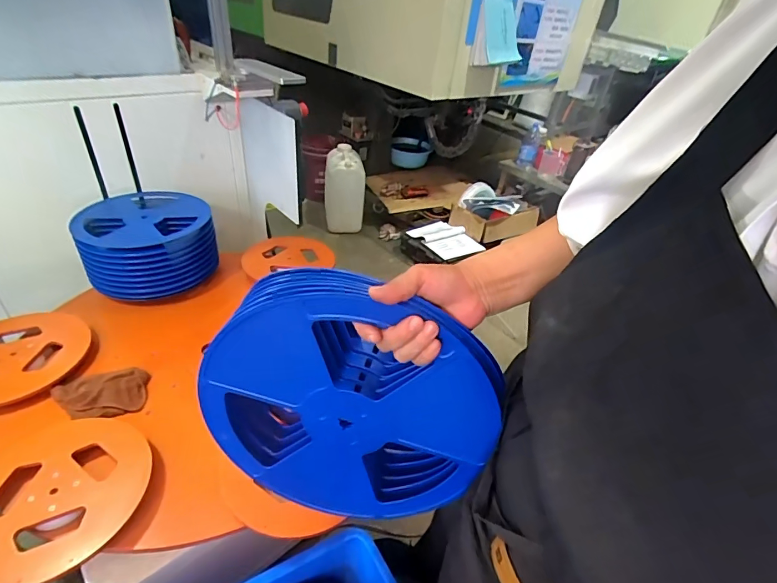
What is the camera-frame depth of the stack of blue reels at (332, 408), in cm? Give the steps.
Opposite edges: (197, 391), (504, 391)
True size across the line of sight: about 34.2 cm
Apparent size = 504 - 197 = 307 px
Focal length: about 410 px
Depth = focal length * true size / apparent size = 410 * 34.2 / 307 = 45.7 cm
